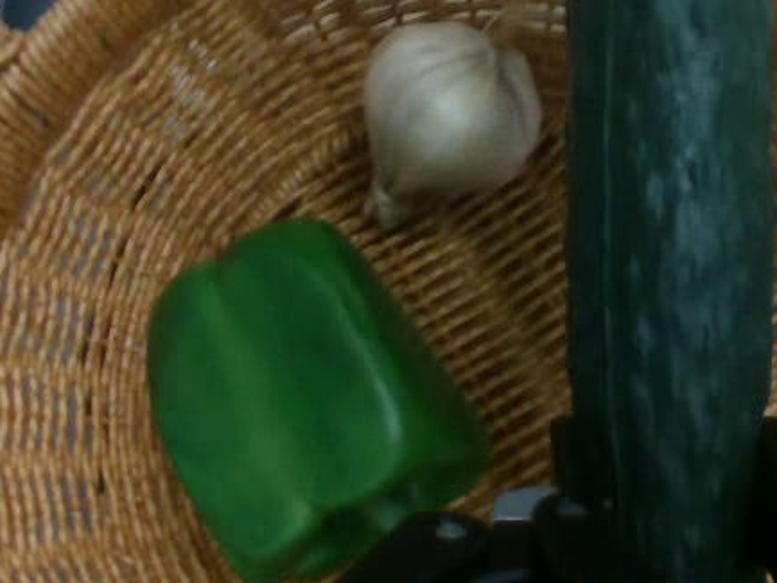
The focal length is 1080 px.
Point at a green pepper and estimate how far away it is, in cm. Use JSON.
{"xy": [307, 399], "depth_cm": 24.6}
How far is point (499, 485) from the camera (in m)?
0.292
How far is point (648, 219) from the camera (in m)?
0.154
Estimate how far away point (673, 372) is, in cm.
15.4
